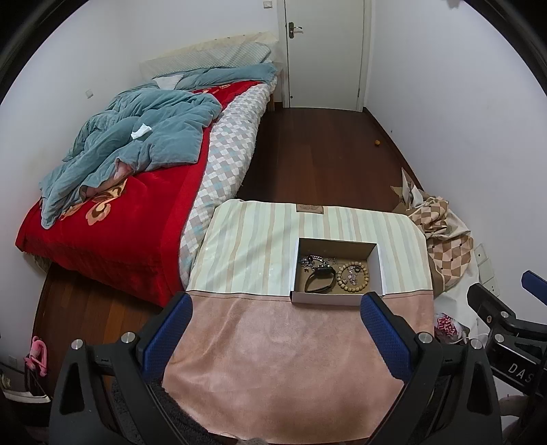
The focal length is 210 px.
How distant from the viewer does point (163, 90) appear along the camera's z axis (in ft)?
2.66

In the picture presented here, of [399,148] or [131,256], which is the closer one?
[131,256]

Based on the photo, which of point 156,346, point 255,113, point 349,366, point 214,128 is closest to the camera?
point 156,346

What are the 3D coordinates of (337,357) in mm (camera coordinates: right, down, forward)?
(120, 242, 342)

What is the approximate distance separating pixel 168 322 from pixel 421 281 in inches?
20.95

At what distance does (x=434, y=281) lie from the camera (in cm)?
62.4

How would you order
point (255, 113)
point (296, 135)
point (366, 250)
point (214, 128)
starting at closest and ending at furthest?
1. point (366, 250)
2. point (214, 128)
3. point (255, 113)
4. point (296, 135)

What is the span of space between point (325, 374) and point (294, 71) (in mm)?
2387

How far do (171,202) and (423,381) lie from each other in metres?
0.61

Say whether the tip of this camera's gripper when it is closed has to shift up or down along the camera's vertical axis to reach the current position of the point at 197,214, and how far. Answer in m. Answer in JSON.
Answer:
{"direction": "up", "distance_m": 0.083}

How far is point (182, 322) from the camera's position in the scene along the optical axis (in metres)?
0.10

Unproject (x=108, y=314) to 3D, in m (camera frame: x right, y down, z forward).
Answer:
(-0.895, 0.441, 0.794)

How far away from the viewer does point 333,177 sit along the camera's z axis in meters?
1.32

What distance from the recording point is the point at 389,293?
1.344 feet

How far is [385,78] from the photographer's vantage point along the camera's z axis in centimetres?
130.7

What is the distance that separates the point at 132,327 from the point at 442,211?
152.7cm

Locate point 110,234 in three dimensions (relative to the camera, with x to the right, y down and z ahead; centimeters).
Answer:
(-48.9, 0.6, 48.3)

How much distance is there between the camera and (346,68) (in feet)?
5.26

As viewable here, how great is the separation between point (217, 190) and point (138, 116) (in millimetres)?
697

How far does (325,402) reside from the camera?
0.944 feet

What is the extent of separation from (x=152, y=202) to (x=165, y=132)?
32.1cm

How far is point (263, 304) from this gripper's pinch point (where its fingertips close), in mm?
311

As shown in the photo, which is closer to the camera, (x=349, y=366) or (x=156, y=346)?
(x=156, y=346)

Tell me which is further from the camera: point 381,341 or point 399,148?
point 399,148

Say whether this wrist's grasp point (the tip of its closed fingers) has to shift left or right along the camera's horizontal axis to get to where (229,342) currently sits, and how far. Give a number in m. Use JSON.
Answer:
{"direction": "left", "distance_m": 0.091}

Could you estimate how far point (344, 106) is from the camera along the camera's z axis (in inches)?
78.80

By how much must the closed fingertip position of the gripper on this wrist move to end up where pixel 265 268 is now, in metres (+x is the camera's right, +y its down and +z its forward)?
(-0.022, 0.046, 0.336)
